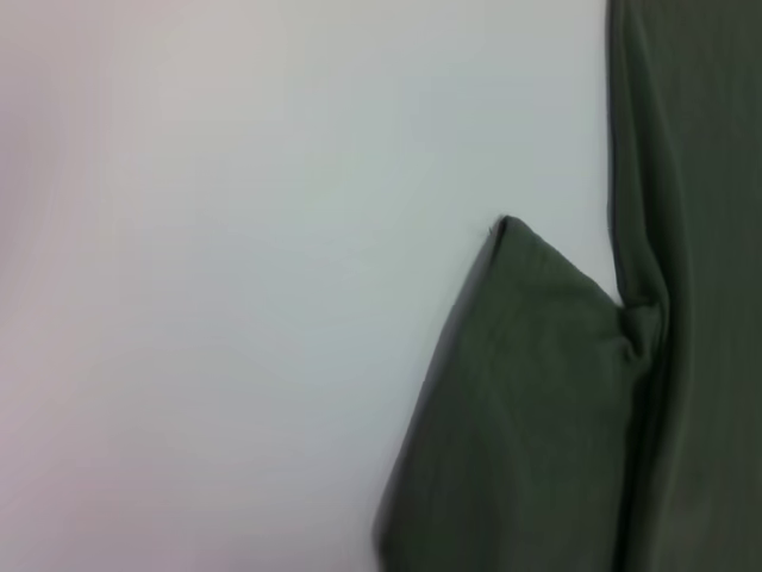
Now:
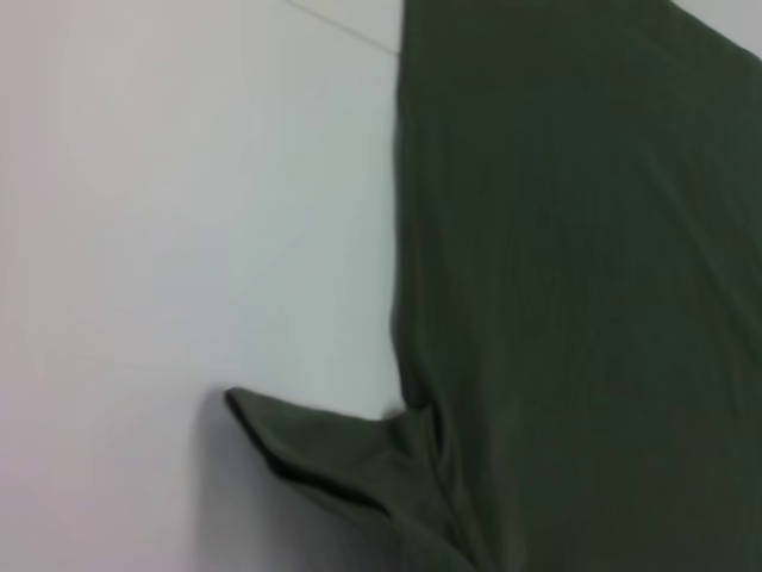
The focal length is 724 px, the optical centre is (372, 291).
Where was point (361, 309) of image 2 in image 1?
[556, 159]
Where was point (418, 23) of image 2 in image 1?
out of view
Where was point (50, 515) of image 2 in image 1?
[251, 218]
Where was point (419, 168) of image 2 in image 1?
[626, 51]
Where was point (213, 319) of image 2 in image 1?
[427, 102]
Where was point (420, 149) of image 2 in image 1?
[630, 34]
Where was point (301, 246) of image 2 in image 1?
[515, 71]
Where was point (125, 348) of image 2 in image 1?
[346, 88]
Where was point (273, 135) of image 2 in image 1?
out of view
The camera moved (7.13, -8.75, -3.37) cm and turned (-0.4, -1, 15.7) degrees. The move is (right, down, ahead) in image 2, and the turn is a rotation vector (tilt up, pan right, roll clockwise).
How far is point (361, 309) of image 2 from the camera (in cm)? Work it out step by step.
In image 1: (556, 159)
Lens distortion: small
Without the rotation = (556, 159) rotated by (0.4, 1, -15.7) degrees = (526, 106)
Parallax in y = 106 − 309 = -203 px
Pixels from centre = 106 − 291 = -185 px
Depth = (focal length × move down − pixels from centre × move ahead) / parallax = (724 × (-8.75) − (-185) × (-3.37)) / (-203) = (-6335 − 623.45) / (-203) = -6958.45 / (-203) = 34.3 cm
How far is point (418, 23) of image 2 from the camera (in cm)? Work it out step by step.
In image 1: out of view, so can't triangulate
Estimated depth ≈ 45.3 cm
